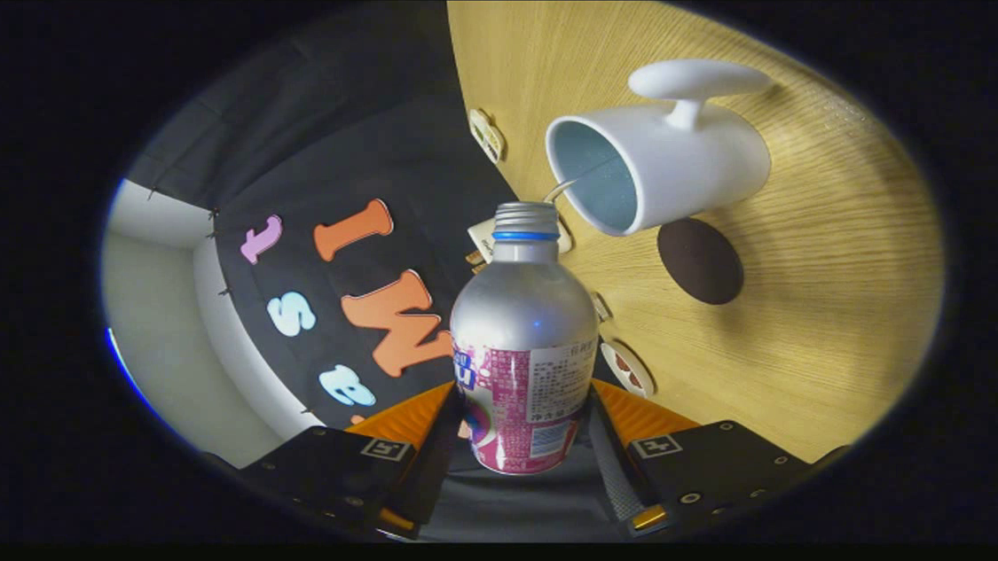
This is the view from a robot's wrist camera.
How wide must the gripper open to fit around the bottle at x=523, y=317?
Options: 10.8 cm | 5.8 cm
5.8 cm
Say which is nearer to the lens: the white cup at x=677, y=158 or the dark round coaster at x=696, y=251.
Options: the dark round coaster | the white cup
the white cup
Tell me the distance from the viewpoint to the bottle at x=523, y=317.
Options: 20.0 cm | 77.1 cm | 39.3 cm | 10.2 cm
10.2 cm
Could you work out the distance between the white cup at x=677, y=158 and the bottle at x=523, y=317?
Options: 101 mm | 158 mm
101 mm
